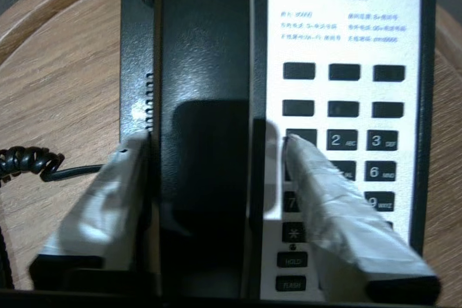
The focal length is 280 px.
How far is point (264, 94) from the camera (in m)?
0.129
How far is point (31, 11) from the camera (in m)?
0.172
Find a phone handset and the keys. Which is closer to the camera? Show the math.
Phone handset: pixel (204, 82), depth ≈ 8.6 cm
Keys: pixel (343, 140), depth ≈ 13.1 cm
Compare the depths: 8.6 < 13.1
Answer: phone handset
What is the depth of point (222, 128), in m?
0.088
